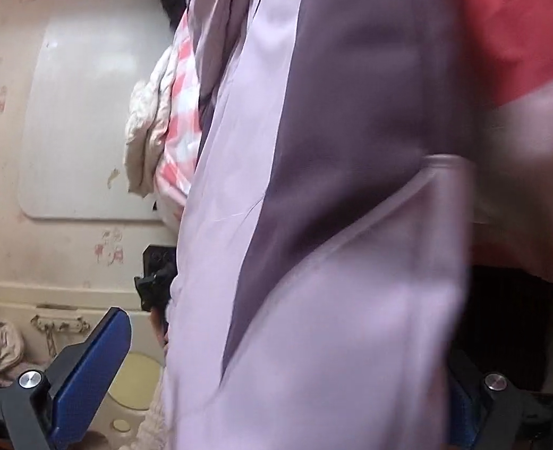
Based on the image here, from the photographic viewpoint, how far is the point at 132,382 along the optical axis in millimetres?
990

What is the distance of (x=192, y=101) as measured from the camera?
25.01 inches

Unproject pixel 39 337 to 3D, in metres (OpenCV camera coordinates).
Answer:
(-0.807, 0.389, 0.862)

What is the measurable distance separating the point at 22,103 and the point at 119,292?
78.9 cm

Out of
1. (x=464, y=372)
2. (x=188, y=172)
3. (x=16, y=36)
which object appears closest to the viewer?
(x=464, y=372)

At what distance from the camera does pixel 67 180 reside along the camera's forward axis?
92.4cm

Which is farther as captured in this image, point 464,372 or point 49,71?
point 49,71

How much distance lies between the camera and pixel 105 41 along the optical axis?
37.52 inches

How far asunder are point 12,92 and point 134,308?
3.082 ft

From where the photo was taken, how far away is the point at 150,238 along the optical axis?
101.9 centimetres

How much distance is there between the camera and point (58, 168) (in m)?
0.91

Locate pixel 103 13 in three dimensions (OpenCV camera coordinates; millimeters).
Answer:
(-654, -823, 943)

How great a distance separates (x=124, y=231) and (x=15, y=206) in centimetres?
42.9

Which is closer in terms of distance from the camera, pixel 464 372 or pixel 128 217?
pixel 464 372

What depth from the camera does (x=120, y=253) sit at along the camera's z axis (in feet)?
3.24

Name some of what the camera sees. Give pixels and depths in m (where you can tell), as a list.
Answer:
- jacket (315, 272)
- whiteboard (92, 113): 0.948 m

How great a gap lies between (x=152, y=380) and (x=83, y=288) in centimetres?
40.4

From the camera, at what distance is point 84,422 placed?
7.4 cm
